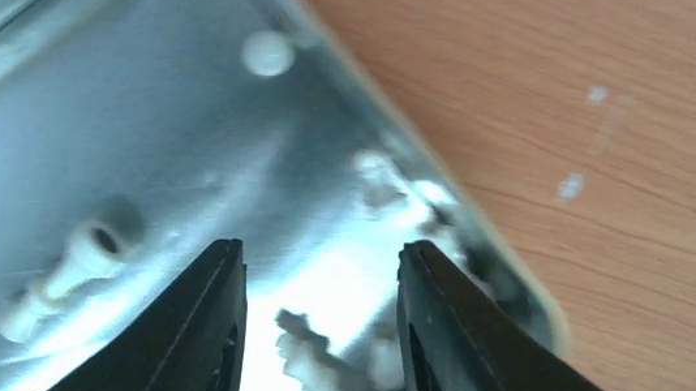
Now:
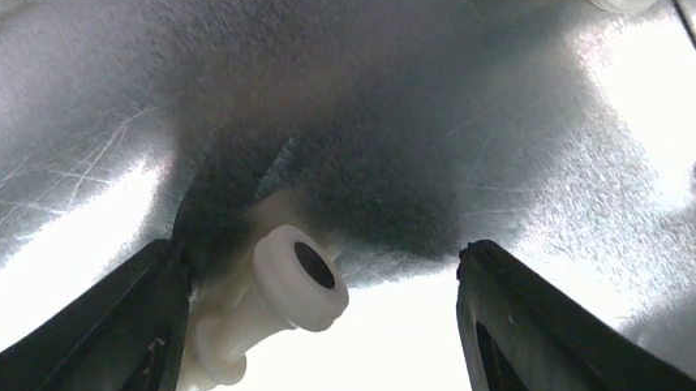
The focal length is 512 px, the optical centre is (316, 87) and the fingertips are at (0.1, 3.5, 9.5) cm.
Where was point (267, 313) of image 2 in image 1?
[74, 267]
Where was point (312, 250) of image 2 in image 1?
[103, 231]
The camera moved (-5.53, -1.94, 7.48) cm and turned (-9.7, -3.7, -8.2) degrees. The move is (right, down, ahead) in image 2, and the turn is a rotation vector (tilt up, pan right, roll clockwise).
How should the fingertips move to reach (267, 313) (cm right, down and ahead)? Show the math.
Match in image 1: (74, 267)
Lens distortion: small
Without the rotation = (74, 267) rotated by (9.7, 3.7, 8.2) degrees = (106, 140)
Parallax in y = 140 - 313 = -173 px
Pixels from centre = 140 - 87 = 53 px
Depth = (focal length * move down - pixels from centre * move ahead) / parallax = (512 * (-1.94) - 53 * 7.48) / (-173) = (-993.28 - 396.44) / (-173) = -1389.72 / (-173) = 8.0 cm
Right of the camera = (x - centre x) * depth / focal length = (267 - 316) * 8.0 / 512 = -0.8 cm
Down from the camera = (y - centre y) * depth / focal length = (313 - 87) * 8.0 / 512 = 3.5 cm
Offset = (right, down, depth) - fingertips = (-0.8, 3.5, 8.0) - (0.1, 3.5, 9.5) = (-0.9, 0.0, -1.5) cm
Is that point where the fingertips would close? yes
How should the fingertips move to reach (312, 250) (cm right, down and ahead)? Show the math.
Match in image 1: (103, 231)
Lens distortion: small
Without the rotation = (103, 231) rotated by (9.7, 3.7, 8.2) degrees = (135, 111)
Parallax in x = 135 - 312 = -177 px
Pixels from centre = 135 - 316 = -181 px
Depth = (focal length * move right - pixels from centre * move ahead) / parallax = (512 * (-5.53) - (-181) * 7.48) / (-177) = (-2831.36 - (-1353.88)) / (-177) = -1477.48 / (-177) = 8.3 cm
Right of the camera = (x - centre x) * depth / focal length = (312 - 316) * 8.3 / 512 = -0.1 cm
Down from the camera = (y - centre y) * depth / focal length = (250 - 87) * 8.3 / 512 = 2.6 cm
Offset = (right, down, depth) - fingertips = (-0.1, 2.6, 8.3) - (0.1, 3.5, 9.5) = (-0.2, -0.9, -1.2) cm
Is that point where the fingertips would close? maybe
